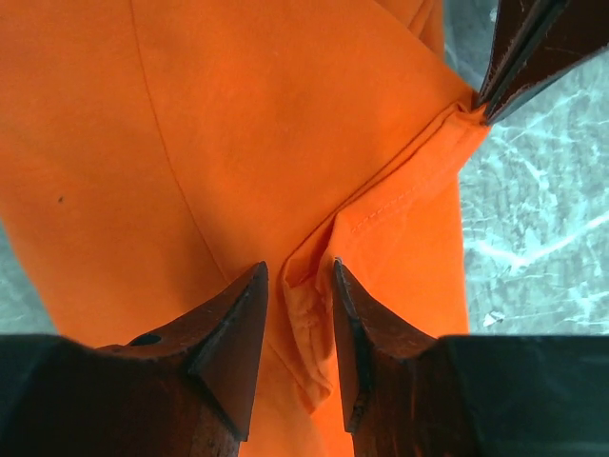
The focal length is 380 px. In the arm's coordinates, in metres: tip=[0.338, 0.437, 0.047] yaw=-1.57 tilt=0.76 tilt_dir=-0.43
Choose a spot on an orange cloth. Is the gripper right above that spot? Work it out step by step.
Orange cloth: pixel (188, 142)
Going straight down, the gripper lands at: (284, 260)
Gap right in the image ≈ -0.038 m
Gap up in the image ≈ 0.051 m
Image right, in the arm's axes = (cos(yaw), sin(yaw)) = (cos(-1.57), sin(-1.57)) = (0.001, -1.000)
Image up, in the arm's axes = (-sin(yaw), cos(yaw)) = (1.000, 0.001)
Move = gap right × image right + gap up × image up = -0.038 × (0.001, -1.000) + 0.051 × (1.000, 0.001) = (0.051, 0.038) m
Goal = tip + move = (0.338, 0.437) + (0.051, 0.038) = (0.389, 0.475) m
Length of the move = √(0.051² + 0.038²) = 0.064 m
Lined up (within 0.02 m)? 0.064 ≥ 0.02, so no
